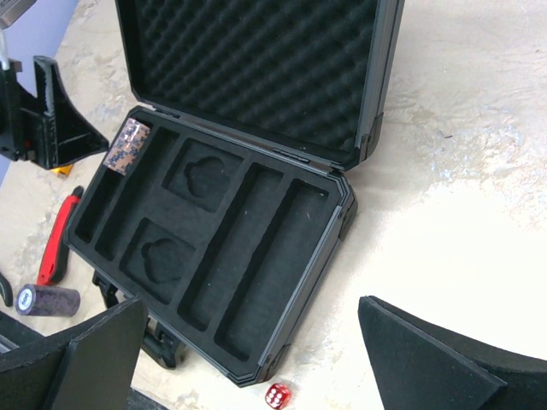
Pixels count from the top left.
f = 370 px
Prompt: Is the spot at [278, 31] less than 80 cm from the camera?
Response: Yes.

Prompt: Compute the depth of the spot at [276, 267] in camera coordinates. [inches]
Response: Around 14.3 in.

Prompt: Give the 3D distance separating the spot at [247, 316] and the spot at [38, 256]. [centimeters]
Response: 41.3 cm or so.

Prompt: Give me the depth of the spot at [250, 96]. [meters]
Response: The camera is 0.391 m from the spot at [250, 96].

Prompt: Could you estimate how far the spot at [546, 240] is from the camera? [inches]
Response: About 12.1 in from the camera.

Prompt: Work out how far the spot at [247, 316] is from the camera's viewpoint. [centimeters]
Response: It's about 36.1 cm away.

